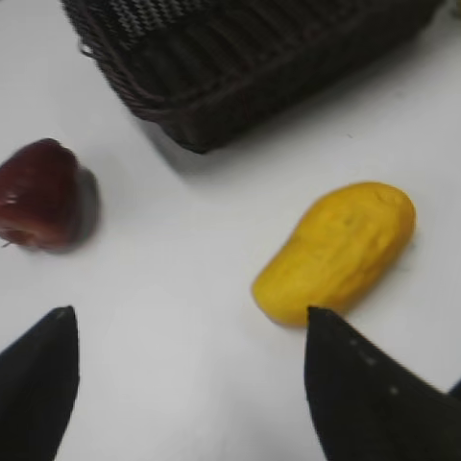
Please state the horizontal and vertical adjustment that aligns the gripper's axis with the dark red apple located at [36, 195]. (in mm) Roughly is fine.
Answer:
left: 103 mm / down: 27 mm
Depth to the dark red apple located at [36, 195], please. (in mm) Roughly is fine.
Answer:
around 323 mm
